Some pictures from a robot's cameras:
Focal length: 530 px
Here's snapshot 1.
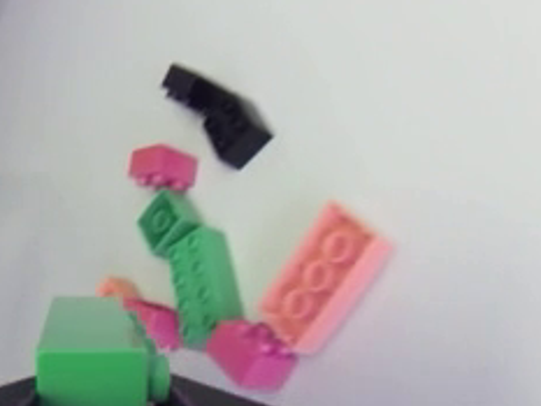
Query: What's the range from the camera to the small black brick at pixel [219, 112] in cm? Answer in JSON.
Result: {"estimate_cm": 31.0}
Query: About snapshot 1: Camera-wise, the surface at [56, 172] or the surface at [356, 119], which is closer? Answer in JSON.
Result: {"estimate": "surface at [356, 119]"}
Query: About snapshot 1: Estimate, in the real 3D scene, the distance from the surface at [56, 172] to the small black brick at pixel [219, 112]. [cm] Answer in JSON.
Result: {"estimate_cm": 23.7}
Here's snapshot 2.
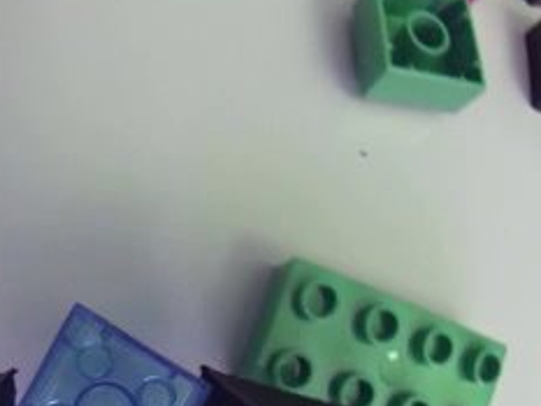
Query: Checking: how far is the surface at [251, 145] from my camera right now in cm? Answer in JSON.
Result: {"estimate_cm": 14.0}
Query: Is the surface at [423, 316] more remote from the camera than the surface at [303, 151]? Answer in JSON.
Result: {"estimate": false}
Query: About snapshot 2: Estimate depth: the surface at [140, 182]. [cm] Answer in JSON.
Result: {"estimate_cm": 13.2}
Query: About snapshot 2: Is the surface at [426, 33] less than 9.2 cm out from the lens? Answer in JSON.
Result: {"estimate": false}
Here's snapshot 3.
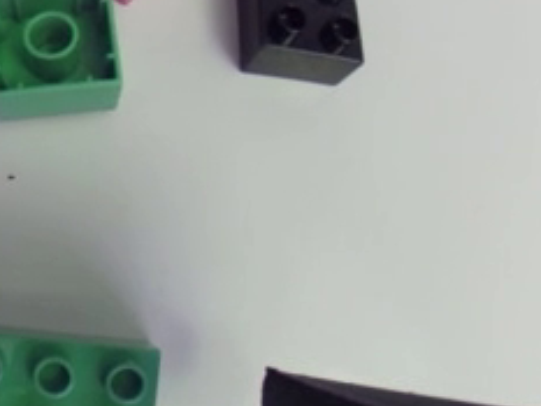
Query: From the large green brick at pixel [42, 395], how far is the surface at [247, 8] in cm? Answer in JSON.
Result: {"estimate_cm": 11.7}
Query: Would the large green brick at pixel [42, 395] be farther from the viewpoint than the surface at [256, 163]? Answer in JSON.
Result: {"estimate": false}
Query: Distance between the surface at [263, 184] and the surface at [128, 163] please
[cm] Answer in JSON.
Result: {"estimate_cm": 3.8}
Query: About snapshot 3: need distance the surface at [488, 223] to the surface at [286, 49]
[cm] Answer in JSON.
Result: {"estimate_cm": 9.5}
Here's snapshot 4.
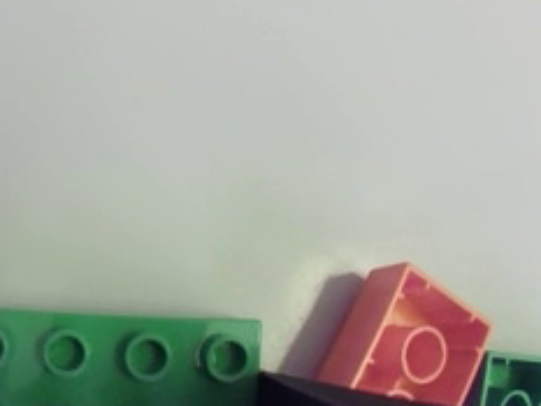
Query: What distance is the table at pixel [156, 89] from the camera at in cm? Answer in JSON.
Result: {"estimate_cm": 13.3}
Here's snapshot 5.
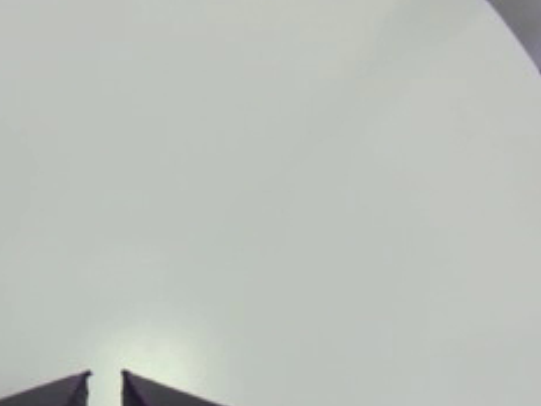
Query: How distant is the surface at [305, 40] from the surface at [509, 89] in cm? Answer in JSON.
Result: {"estimate_cm": 18.6}
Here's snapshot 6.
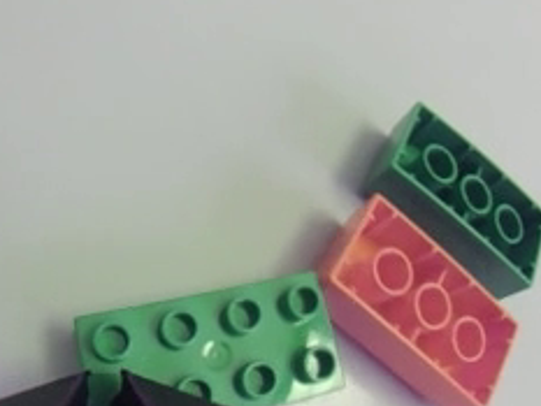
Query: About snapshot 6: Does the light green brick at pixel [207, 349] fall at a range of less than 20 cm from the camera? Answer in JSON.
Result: {"estimate": true}
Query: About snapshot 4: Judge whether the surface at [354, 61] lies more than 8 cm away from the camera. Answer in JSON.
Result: {"estimate": true}
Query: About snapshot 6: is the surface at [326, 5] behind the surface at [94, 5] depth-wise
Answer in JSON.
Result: {"estimate": true}
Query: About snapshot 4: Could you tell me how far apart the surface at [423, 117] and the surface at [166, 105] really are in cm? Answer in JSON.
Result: {"estimate_cm": 7.8}
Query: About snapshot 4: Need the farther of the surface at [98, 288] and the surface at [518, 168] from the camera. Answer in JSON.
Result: {"estimate": "surface at [518, 168]"}
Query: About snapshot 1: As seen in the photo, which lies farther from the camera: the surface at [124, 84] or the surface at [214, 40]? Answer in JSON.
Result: {"estimate": "surface at [124, 84]"}
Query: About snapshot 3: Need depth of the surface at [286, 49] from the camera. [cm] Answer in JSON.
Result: {"estimate_cm": 13.9}
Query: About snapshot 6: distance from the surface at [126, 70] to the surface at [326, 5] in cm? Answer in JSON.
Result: {"estimate_cm": 9.1}
